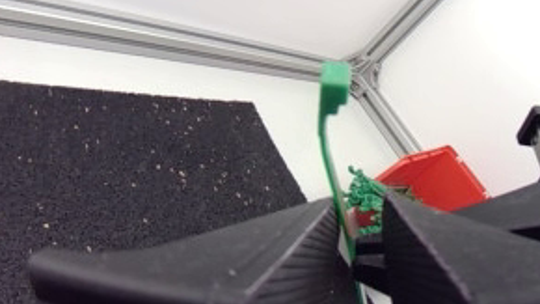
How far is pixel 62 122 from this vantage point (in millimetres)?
393

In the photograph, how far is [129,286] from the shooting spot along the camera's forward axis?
0.044m

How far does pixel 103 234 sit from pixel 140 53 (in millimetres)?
286

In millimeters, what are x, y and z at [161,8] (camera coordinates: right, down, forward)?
(-160, -194, 558)

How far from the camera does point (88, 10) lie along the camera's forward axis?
481mm

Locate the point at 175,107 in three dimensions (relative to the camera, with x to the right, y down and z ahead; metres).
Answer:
(-0.118, -0.053, 0.517)

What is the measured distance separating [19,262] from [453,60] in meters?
0.808

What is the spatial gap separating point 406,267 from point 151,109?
45.0cm

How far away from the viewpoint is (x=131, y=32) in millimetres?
514

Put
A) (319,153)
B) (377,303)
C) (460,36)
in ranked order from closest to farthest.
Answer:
(377,303)
(319,153)
(460,36)

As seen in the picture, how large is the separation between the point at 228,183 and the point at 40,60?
10.44 inches

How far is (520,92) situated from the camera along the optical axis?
0.695 m

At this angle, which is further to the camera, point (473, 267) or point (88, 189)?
point (88, 189)

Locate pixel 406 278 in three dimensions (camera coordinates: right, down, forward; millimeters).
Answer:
(25, 25, 75)

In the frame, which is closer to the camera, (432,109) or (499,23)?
(499,23)

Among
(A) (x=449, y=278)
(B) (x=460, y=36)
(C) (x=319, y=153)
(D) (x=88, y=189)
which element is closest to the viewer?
(A) (x=449, y=278)

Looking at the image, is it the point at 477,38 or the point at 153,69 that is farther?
the point at 477,38

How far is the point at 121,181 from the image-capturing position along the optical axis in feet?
1.312

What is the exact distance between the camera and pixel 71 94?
0.421m

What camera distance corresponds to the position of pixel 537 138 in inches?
6.39

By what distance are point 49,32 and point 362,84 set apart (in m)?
0.644

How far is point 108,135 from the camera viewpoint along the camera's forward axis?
0.424 m

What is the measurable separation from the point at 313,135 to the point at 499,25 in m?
0.431
